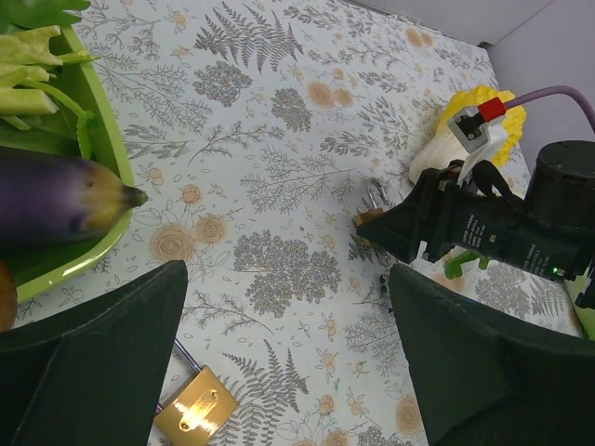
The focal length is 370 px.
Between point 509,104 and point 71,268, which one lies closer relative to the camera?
point 71,268

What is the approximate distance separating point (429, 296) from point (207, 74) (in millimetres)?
377

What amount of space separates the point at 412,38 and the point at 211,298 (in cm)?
58.3

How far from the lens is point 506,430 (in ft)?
0.23

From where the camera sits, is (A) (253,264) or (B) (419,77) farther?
(B) (419,77)

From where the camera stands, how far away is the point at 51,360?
0.07m

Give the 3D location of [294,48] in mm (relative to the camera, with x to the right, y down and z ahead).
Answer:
(5, -238, 485)

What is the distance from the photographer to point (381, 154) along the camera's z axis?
51.6 cm

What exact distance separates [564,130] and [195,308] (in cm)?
77.7

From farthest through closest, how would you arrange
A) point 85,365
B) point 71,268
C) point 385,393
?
point 385,393 → point 71,268 → point 85,365

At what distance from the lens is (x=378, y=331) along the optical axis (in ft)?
1.40

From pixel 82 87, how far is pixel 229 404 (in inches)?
10.73

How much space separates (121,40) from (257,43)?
0.16 metres

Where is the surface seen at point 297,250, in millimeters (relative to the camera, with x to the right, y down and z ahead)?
(7, 26, 401)

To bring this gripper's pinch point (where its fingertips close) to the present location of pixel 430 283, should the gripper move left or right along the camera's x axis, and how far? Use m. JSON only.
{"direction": "right", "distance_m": 0.046}

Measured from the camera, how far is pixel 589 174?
259mm

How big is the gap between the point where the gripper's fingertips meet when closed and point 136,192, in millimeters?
127

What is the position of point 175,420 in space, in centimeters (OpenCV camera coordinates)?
(-9.0, 15.2, 28.2)

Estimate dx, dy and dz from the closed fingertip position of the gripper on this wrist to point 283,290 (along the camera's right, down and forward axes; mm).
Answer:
(-6, 48, 229)

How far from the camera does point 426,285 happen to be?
4.43 inches

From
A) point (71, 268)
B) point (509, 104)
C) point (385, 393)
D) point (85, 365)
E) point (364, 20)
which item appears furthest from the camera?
point (364, 20)

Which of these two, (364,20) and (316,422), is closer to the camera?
(316,422)

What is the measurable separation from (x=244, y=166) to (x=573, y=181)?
290 mm

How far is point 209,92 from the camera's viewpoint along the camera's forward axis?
0.40 metres

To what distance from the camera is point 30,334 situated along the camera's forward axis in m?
0.07

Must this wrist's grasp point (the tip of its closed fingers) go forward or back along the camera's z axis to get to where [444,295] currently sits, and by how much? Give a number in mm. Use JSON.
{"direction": "back", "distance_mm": 45}

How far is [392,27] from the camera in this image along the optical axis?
62.2cm
